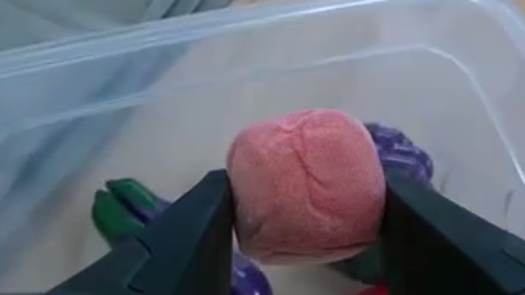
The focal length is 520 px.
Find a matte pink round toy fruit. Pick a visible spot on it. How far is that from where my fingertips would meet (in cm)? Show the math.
Where the fingertips would meet: at (300, 194), depth: about 11.0 cm
Matte pink round toy fruit: at (302, 161), depth: about 9.6 cm
Ahead = object depth - fingertip depth = 9.6 - 11.0 = -1.4 cm
Right of the fingertips: about -0.1 cm
Down from the fingertips: about -0.8 cm
Total distance = sqrt(ahead^2 + right^2 + down^2) = sqrt((-1.4)^2 + (-0.1)^2 + (-0.8)^2) = 1.6 cm
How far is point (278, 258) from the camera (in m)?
0.098
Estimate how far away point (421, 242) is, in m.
0.080
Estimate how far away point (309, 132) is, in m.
0.098
